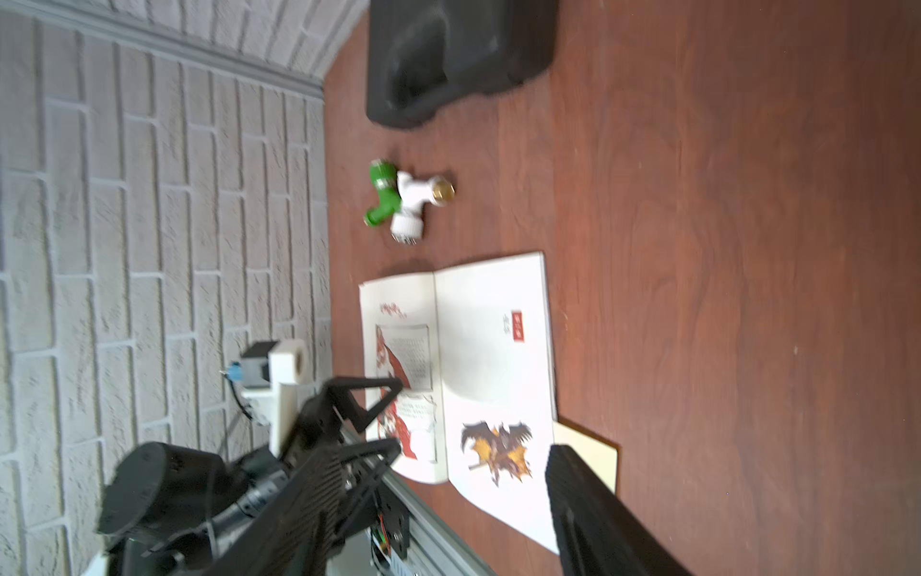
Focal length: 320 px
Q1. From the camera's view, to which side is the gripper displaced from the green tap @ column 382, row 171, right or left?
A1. Right.

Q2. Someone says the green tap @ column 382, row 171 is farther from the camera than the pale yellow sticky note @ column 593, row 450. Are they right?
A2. Yes.

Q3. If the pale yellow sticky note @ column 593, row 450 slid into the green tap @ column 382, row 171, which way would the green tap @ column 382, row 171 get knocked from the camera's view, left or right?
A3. Left.

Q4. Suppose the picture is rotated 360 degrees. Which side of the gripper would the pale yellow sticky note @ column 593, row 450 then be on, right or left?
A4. Right.

